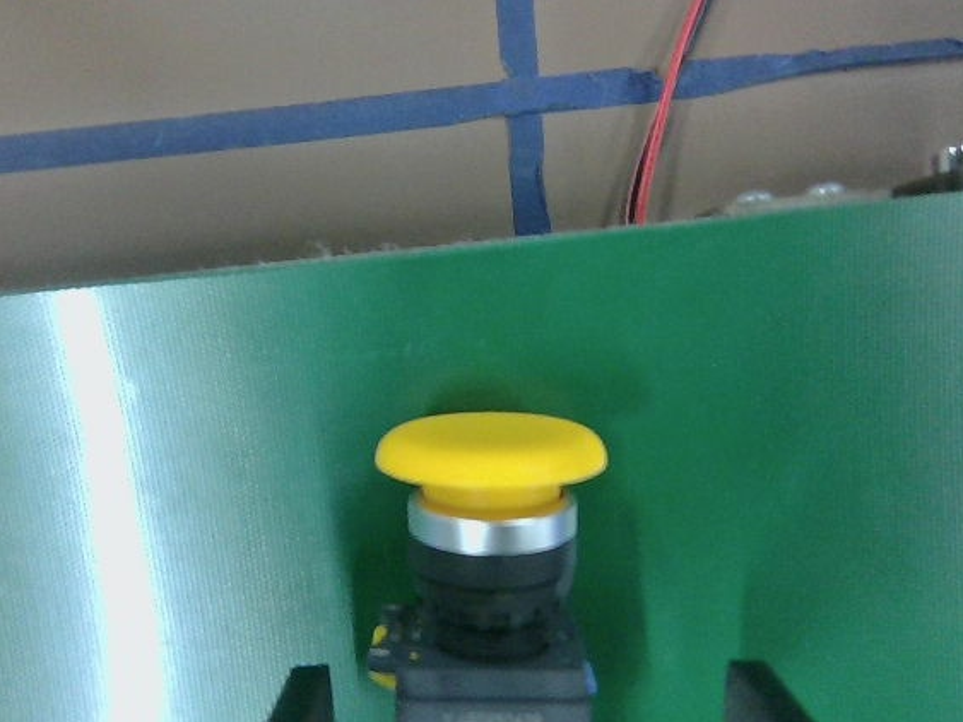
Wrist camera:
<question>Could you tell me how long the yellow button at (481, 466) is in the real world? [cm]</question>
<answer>Roughly 4.1 centimetres</answer>
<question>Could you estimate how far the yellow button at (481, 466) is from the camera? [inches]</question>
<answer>Roughly 5.4 inches</answer>
